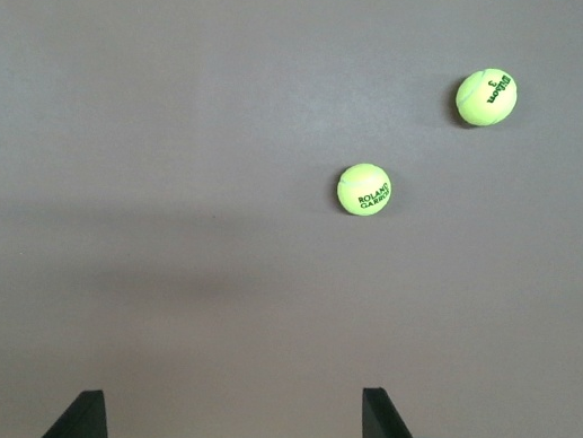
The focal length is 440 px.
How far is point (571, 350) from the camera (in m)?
0.65
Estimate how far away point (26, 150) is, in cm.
61.2
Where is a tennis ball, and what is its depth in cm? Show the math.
Location: (487, 94)
Opposite edges: (486, 69), (486, 125)
Apparent size = 125 - 69 = 56 px
True size: about 6.8 cm
Depth = focal length * true size / apparent size = 440 * 6.8 / 56 = 53.4 cm
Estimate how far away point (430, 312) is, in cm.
64.1
